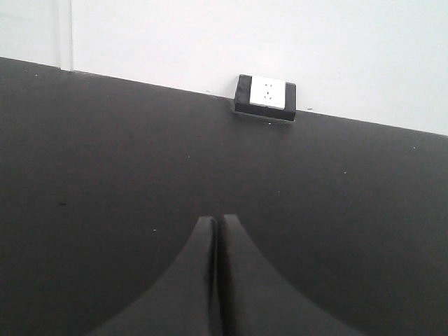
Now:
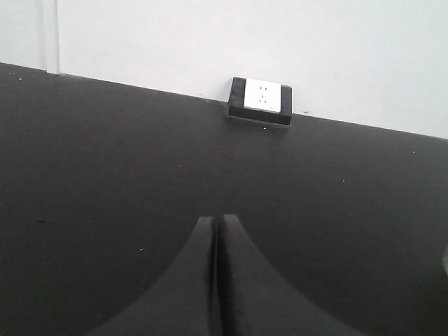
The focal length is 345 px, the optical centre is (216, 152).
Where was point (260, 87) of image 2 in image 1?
[266, 84]
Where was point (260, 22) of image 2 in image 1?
[265, 21]
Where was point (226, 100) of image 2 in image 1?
[232, 96]
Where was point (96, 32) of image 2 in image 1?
[108, 31]
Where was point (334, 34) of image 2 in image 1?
[338, 33]
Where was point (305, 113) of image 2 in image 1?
[309, 109]
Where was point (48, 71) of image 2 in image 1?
[62, 68]
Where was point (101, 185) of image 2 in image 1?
[116, 173]
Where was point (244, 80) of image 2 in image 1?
[250, 77]
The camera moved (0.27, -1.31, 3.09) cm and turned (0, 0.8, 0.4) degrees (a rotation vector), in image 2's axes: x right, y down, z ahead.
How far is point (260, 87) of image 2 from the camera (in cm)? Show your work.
Same point in image 1: (266, 84)
Lens distortion: small
Without the rotation = (266, 84) rotated by (0, -0.8, -0.4) degrees = (261, 84)
Parallax in y = 84 - 87 = -3 px, too small to triangulate
Depth by eye ≈ 81.3 cm
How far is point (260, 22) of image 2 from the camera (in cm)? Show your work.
Same point in image 1: (265, 21)
Lens distortion: small
Without the rotation = (265, 21) rotated by (0, -0.8, -0.4) degrees = (259, 21)
Parallax in x = 259 - 260 = -1 px, too small to triangulate
Depth by eye ≈ 77.4 cm
